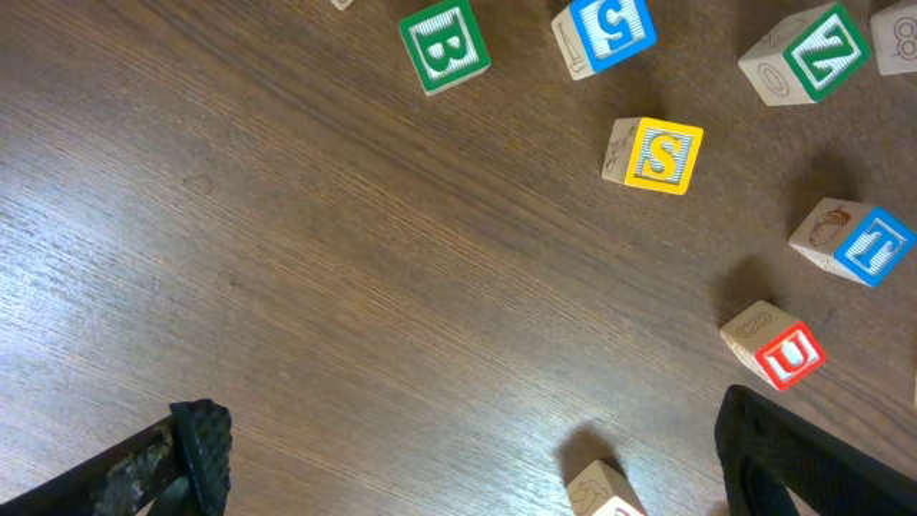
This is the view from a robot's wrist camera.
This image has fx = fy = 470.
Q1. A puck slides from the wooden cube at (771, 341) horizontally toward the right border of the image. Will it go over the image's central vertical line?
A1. no

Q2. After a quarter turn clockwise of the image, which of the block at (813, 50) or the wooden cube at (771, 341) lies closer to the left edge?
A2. the wooden cube

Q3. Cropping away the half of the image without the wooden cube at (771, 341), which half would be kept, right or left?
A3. right

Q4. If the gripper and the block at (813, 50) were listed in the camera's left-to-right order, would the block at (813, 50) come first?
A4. no

